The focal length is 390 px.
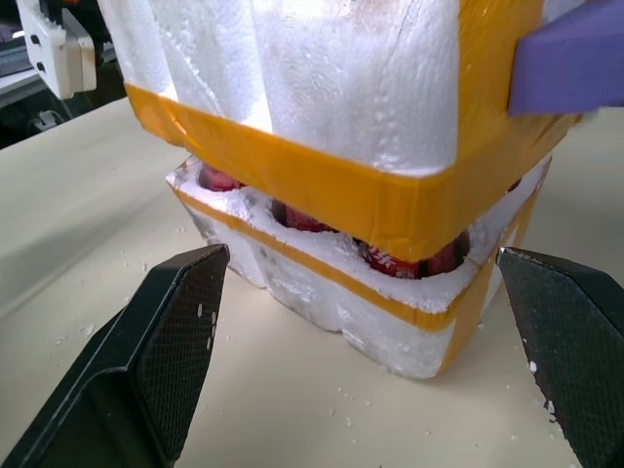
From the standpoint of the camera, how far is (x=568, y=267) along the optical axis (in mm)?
79

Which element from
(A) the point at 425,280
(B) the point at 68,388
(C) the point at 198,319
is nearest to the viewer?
(B) the point at 68,388

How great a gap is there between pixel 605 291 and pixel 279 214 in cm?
21.1

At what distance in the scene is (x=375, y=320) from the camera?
22.5 centimetres

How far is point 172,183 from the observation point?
30.7 centimetres

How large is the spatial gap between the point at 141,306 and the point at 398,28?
8.4cm

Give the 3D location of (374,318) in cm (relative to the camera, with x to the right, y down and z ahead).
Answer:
(4.0, 4.9, 22.4)

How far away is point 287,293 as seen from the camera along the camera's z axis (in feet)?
0.96

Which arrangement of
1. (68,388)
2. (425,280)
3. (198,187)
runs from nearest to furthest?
1. (68,388)
2. (425,280)
3. (198,187)

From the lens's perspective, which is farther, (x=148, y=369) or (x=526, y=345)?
(x=526, y=345)

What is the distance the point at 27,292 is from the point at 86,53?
27.5cm

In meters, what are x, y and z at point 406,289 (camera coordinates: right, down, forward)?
(0.052, 0.029, 0.201)

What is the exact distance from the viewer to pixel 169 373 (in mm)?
66

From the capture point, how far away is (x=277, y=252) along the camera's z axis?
0.25 m

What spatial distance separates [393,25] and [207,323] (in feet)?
0.27

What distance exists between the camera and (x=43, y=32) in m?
0.24

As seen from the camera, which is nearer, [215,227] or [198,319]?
[198,319]

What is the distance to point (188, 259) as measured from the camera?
8.3 cm

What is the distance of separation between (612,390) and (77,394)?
0.276ft

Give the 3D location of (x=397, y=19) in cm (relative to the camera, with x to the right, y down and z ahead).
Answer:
(2.1, -5.1, 9.0)

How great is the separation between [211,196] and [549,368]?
0.815ft

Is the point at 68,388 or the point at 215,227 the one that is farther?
the point at 215,227

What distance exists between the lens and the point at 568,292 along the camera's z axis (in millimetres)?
74
